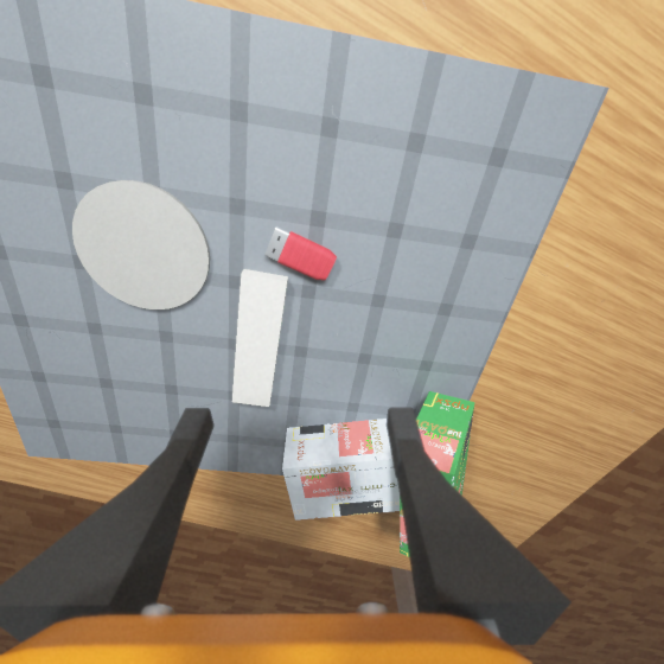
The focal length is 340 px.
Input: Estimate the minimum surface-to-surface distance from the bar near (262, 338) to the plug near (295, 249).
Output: 0.8 cm.
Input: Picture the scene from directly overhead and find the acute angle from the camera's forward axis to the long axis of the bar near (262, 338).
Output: 14 degrees.
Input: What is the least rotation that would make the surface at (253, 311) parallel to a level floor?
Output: 0 degrees.
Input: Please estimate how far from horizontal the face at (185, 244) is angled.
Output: 0 degrees.
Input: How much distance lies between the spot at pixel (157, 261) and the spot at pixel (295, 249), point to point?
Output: 9.4 cm.
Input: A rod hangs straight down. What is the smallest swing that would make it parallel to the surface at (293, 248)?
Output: 89 degrees.
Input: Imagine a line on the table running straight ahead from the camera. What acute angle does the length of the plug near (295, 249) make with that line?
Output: 61 degrees.
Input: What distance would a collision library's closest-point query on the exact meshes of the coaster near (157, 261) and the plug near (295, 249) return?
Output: 3.8 cm.
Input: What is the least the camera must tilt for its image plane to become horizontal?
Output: 29 degrees.
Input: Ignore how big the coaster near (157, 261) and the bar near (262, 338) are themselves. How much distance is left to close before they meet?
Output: 2.3 cm.
